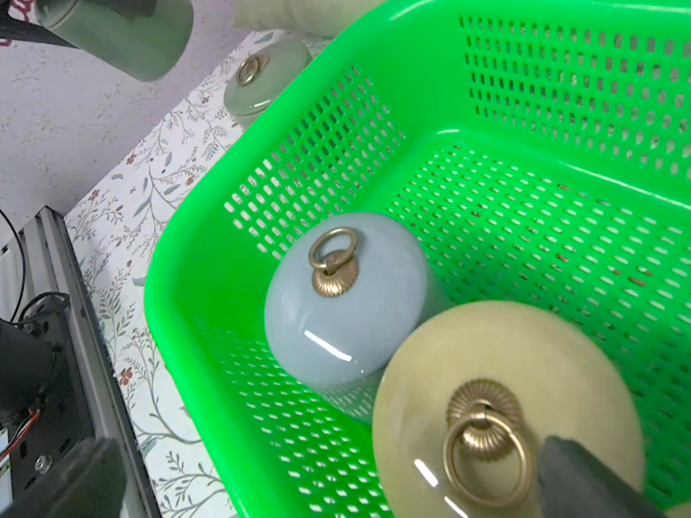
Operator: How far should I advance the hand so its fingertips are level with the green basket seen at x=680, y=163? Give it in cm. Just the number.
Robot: 15.0
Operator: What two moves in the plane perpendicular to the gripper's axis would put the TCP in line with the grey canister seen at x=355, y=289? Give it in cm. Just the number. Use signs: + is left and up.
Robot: -0.9, -2.3
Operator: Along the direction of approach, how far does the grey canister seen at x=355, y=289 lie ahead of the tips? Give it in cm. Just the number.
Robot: 9.3
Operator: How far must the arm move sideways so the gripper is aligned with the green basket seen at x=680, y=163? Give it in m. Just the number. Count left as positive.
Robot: -0.174
